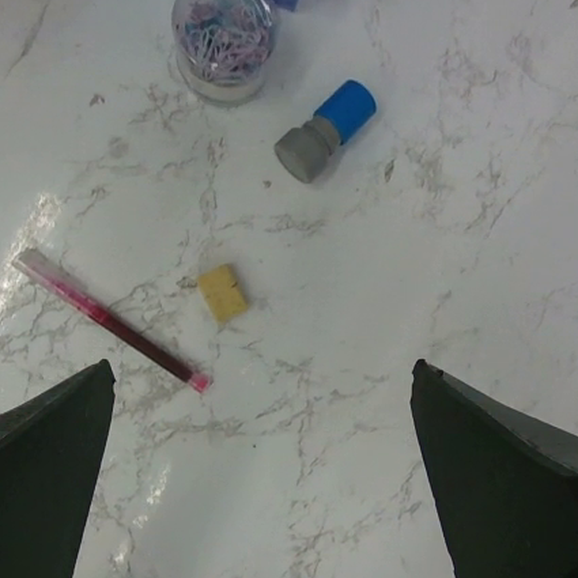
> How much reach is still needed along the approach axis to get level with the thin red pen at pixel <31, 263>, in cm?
roughly 15.4 centimeters
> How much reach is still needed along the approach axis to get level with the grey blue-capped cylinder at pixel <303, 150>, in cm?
roughly 20.1 centimeters
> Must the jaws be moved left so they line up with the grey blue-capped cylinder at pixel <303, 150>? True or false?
false
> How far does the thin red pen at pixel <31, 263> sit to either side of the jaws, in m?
left: 0.143 meters
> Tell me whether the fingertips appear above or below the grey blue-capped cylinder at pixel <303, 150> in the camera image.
below
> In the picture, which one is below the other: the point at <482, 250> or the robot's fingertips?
the robot's fingertips
